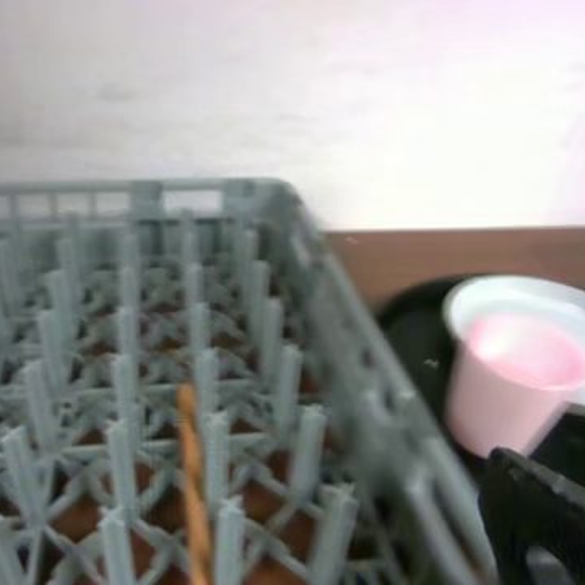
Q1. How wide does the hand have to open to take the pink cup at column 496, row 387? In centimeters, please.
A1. 7.4 centimeters

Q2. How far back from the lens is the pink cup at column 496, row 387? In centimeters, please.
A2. Close to 33.5 centimeters.

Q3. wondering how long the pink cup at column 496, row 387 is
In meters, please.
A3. Roughly 0.106 meters.

